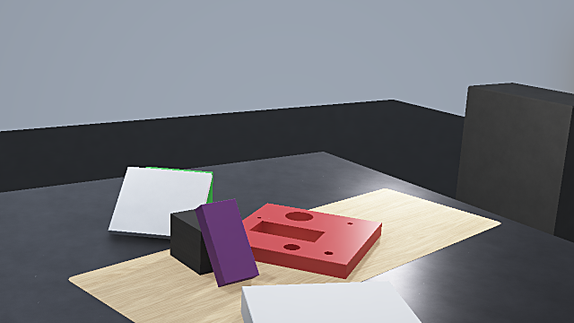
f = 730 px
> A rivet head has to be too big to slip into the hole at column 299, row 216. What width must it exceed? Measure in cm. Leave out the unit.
4.2
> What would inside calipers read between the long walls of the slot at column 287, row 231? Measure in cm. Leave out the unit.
4.6
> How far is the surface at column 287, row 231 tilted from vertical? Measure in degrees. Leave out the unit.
0
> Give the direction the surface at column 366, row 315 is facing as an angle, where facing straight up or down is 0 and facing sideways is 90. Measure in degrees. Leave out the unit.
0
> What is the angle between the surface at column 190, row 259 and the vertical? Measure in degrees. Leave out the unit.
0
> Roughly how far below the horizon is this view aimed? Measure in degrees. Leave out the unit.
15
